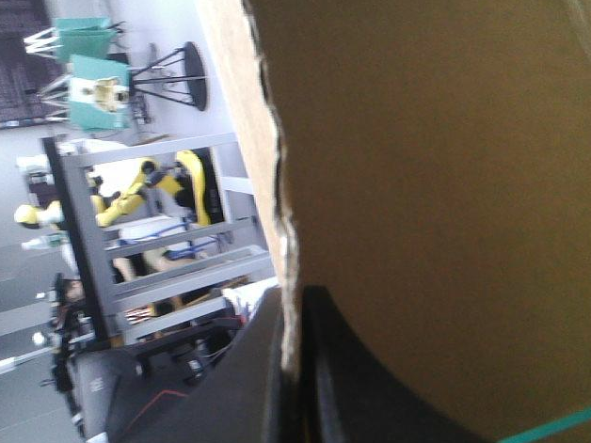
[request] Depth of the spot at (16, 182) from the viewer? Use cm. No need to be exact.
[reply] Looking through the camera, the spot at (16, 182) is about 447 cm away.
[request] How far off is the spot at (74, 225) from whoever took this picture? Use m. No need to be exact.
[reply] From the viewpoint of this photo, the spot at (74, 225) is 1.82 m away.
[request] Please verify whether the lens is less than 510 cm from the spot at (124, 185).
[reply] yes
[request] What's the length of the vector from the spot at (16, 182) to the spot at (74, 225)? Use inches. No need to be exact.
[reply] A straight line from the spot at (16, 182) to the spot at (74, 225) would be 127 in long.
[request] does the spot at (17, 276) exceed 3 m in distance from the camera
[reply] yes
